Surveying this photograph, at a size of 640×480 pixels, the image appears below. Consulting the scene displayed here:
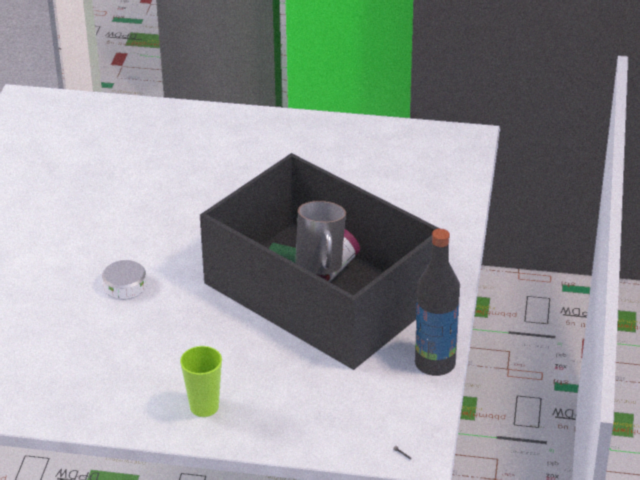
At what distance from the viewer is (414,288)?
318.3 cm

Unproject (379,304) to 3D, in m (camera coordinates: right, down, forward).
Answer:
(0.108, 0.117, 3.105)

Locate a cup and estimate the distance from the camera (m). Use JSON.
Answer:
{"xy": [202, 379], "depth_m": 2.971}

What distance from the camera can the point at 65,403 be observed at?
3.072m

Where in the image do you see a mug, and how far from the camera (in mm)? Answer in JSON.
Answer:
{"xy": [320, 237], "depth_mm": 3152}

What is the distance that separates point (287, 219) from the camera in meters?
3.447

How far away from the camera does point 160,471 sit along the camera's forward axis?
158.92 inches

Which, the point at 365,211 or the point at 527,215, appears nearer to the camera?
the point at 365,211

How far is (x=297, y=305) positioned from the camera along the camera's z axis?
3.152 metres

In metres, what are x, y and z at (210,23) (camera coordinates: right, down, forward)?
(-0.313, -0.618, 4.894)

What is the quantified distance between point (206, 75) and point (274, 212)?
66.20 inches

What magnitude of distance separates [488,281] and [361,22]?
0.770 metres

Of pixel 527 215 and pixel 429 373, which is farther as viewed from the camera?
pixel 527 215

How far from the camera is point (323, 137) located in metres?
3.706

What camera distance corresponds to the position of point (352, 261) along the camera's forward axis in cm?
337.2

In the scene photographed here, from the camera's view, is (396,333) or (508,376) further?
(508,376)

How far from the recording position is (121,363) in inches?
124.14

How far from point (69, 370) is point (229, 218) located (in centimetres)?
42.7

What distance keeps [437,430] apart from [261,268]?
0.452 meters
